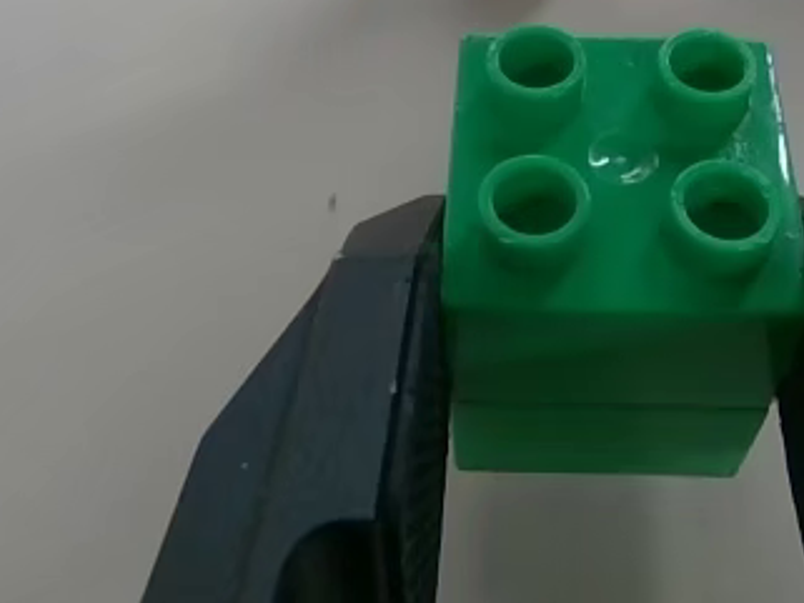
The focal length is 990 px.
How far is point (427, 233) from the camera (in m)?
0.08
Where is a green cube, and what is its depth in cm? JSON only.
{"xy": [624, 238], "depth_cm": 8.1}
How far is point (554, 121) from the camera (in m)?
0.09
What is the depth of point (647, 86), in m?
0.09
